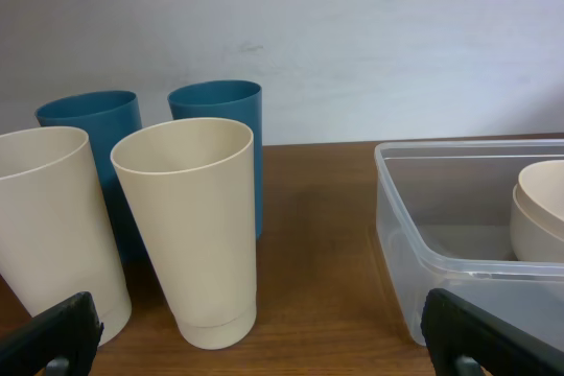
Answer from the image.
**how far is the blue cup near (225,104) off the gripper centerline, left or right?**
Left 3.3 cm.

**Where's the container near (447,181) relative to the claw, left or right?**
Right.

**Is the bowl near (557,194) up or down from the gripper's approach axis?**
Down.

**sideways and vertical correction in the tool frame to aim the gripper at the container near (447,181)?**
Right 19.7 cm, down 8.0 cm.

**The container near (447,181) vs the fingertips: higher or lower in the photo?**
Higher.

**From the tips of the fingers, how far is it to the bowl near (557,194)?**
38.6 cm.

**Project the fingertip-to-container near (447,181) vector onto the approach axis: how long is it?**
26.0 cm.

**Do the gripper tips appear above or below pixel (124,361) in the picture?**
Above.

